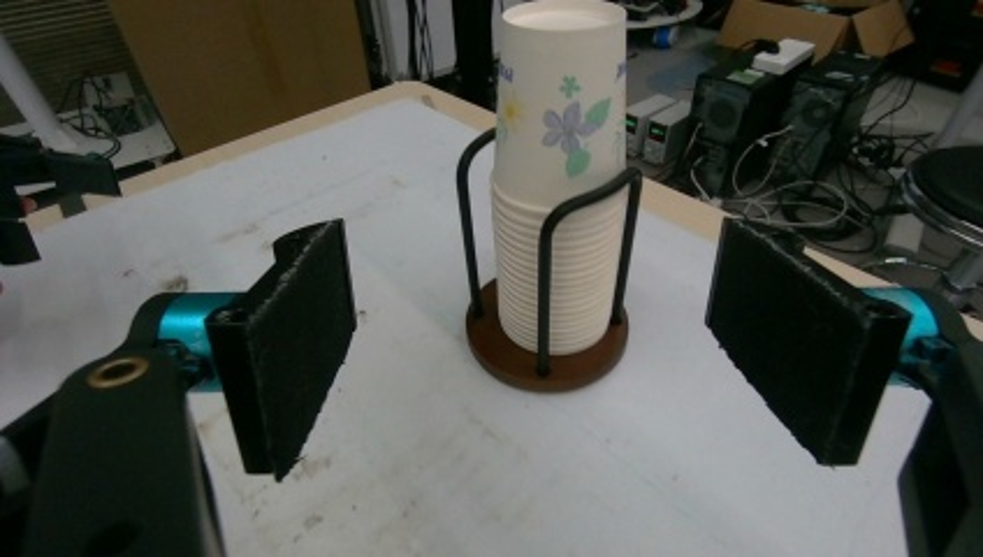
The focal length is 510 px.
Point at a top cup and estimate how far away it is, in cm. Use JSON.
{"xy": [562, 66], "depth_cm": 20.3}
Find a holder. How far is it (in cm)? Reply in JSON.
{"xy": [536, 372], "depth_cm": 30.2}
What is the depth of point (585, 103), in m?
0.213
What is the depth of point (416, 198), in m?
0.470
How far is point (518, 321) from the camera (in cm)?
30.4
